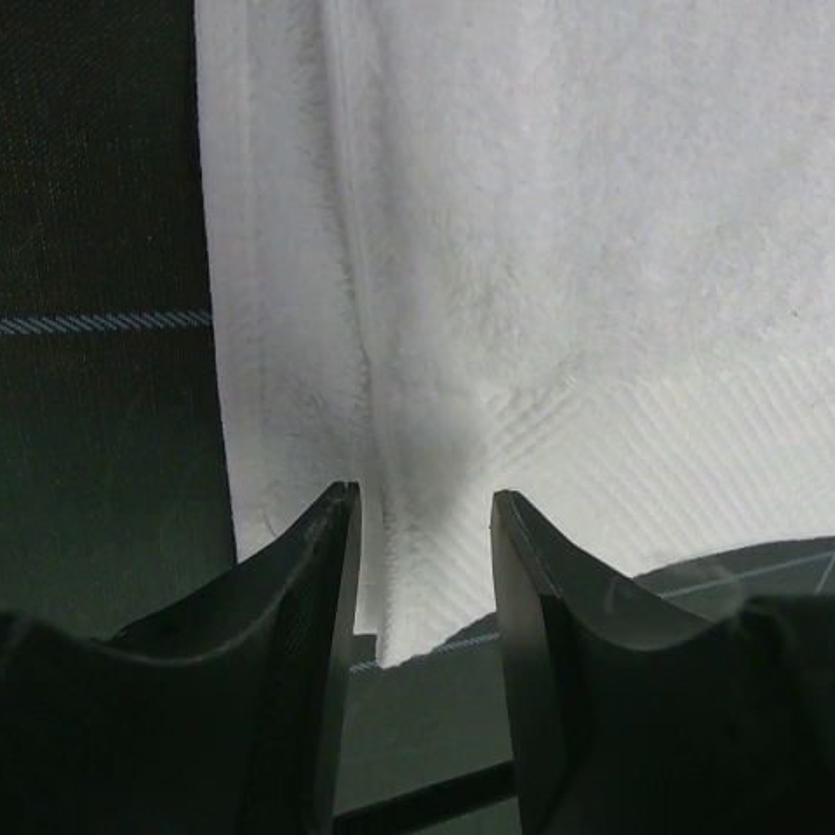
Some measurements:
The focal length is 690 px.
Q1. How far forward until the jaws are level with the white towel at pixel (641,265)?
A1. 0.043 meters

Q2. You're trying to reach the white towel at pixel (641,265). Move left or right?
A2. Right

